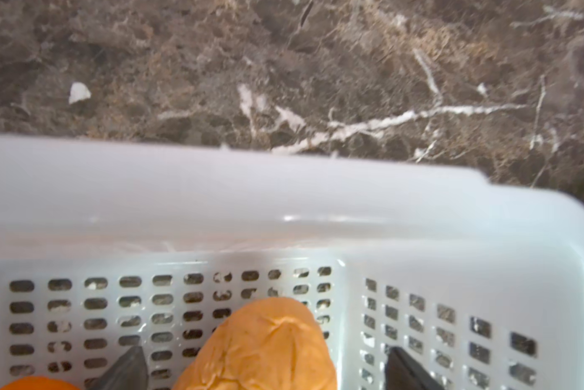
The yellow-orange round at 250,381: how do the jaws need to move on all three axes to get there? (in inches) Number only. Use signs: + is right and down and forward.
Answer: [-0.2, 0.5, 0.1]
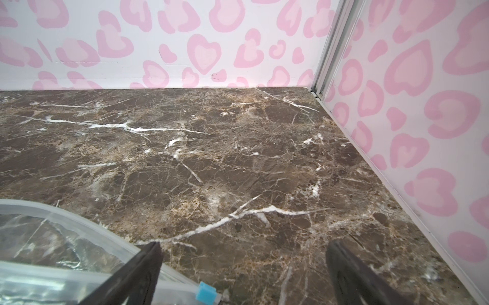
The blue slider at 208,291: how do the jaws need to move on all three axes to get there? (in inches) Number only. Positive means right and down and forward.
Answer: [-1.1, 2.7, 0.6]
